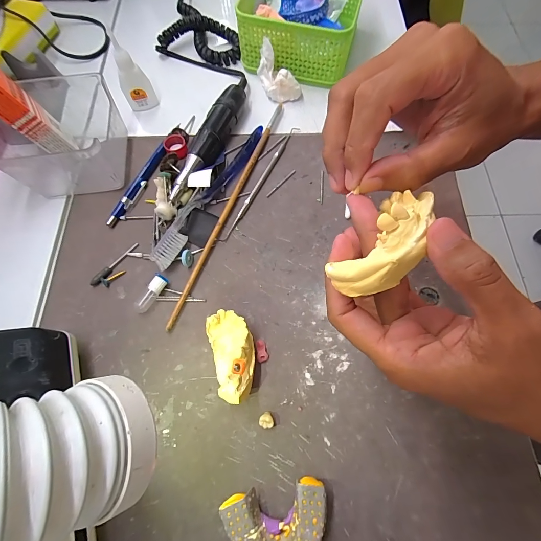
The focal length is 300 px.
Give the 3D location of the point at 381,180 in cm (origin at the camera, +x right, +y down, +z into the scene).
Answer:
(5.9, -4.8, 15.8)

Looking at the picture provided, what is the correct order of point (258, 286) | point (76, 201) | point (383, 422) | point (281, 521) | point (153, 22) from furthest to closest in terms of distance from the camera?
point (153, 22)
point (76, 201)
point (258, 286)
point (383, 422)
point (281, 521)

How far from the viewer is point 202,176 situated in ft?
0.913

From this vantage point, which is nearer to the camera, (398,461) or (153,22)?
(398,461)

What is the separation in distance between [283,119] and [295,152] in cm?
5.2

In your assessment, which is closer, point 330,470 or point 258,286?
point 330,470

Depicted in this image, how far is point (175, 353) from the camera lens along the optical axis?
0.252 meters

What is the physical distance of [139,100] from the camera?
1.128 ft

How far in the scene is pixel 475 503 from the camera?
20.7cm

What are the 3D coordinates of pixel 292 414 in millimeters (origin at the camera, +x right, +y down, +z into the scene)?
(17, 113, 232)

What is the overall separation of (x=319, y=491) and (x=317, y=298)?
140 millimetres

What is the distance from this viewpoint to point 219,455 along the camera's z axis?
0.223 meters

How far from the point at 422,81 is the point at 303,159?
0.192 m

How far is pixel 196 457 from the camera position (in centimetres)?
22.4

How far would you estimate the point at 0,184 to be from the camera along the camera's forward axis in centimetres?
29.1

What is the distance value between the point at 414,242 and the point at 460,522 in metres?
0.214

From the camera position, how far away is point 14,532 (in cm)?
9.9

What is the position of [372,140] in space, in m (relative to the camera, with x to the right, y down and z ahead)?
(0.050, -0.064, 0.145)

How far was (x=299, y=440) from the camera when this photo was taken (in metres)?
0.225

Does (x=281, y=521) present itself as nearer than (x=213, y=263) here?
Yes

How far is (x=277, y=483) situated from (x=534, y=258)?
1439mm

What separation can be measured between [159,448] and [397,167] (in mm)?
251

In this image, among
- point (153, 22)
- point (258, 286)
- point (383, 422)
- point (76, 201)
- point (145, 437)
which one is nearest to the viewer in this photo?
point (145, 437)
